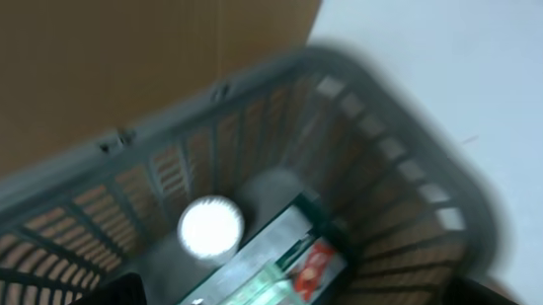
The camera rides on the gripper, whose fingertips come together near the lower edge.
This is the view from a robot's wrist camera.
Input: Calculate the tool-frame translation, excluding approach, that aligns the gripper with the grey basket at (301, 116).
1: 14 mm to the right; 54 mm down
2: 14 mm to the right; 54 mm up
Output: 1
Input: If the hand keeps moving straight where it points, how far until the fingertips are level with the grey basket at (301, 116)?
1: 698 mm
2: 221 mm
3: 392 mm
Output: 3
